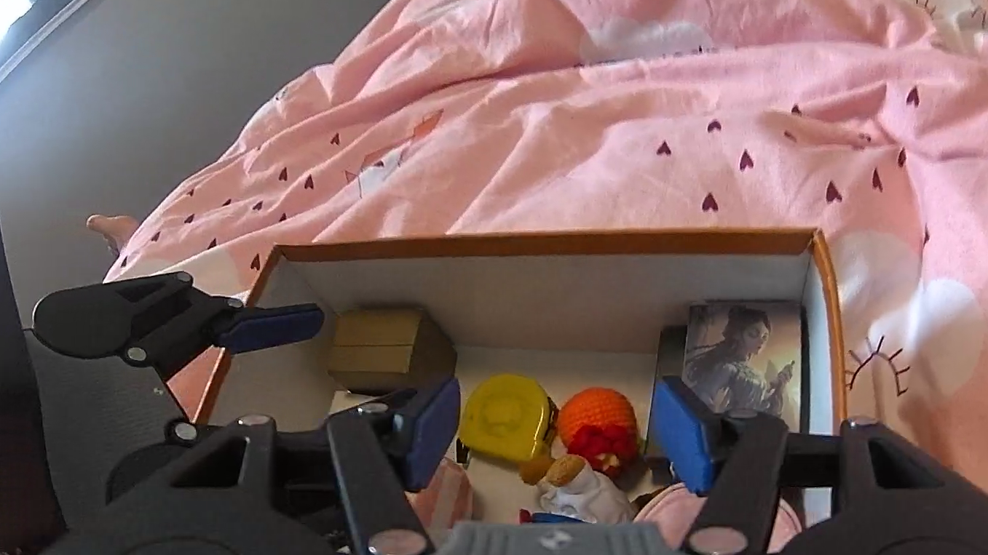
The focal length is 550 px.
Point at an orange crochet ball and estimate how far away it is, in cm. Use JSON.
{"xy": [598, 408], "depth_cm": 26.6}
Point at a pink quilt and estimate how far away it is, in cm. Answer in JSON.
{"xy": [918, 70], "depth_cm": 31.9}
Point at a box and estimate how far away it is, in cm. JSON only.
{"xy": [574, 313], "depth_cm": 29.6}
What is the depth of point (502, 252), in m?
0.261
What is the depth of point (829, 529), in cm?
5.5
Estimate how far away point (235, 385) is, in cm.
25.7
